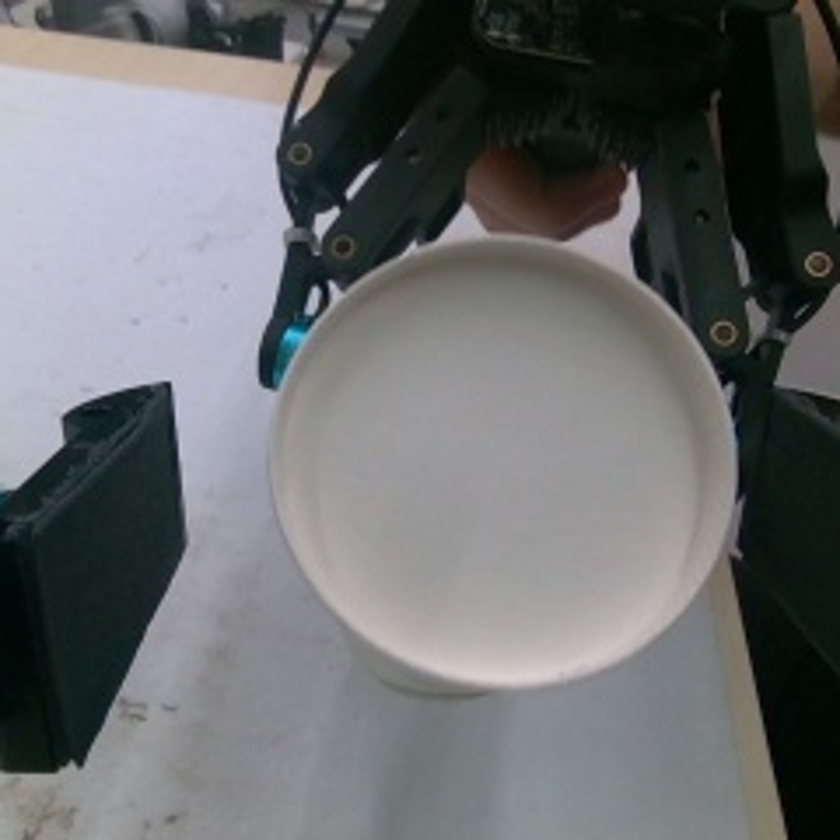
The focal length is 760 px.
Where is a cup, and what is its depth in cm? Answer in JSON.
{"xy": [502, 456], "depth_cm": 9.2}
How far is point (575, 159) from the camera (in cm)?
19.4
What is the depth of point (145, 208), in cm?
37.4
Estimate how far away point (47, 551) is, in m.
0.07
